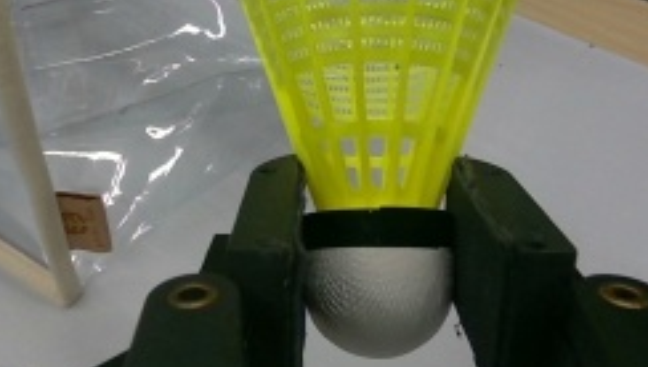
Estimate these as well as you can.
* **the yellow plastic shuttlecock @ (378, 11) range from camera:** 8 centimetres
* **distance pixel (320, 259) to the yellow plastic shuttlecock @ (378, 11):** 4 centimetres
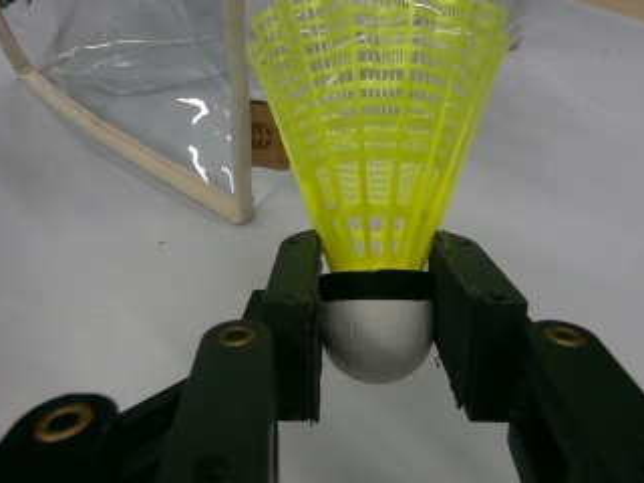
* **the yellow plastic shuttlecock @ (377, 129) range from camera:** 7 centimetres
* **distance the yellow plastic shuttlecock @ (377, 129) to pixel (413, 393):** 12 centimetres
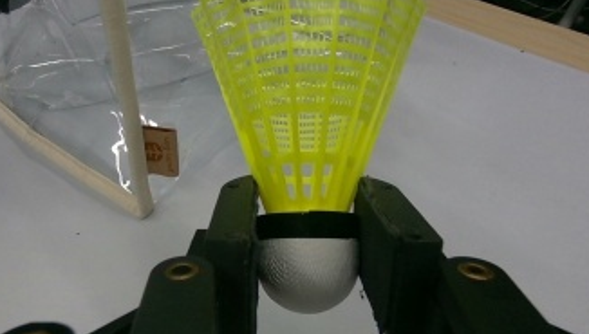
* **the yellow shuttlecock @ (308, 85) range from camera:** 8 centimetres
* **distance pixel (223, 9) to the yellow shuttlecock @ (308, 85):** 2 centimetres
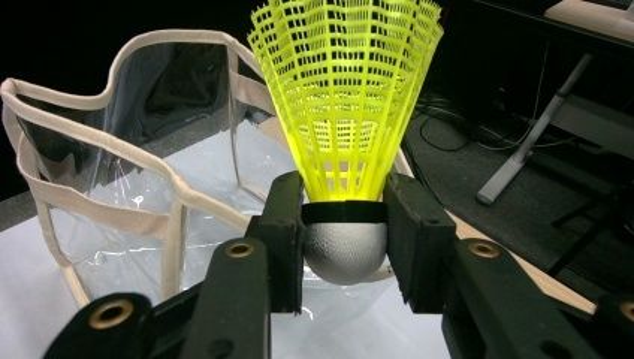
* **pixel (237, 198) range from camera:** 44 centimetres
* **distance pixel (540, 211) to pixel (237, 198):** 136 centimetres
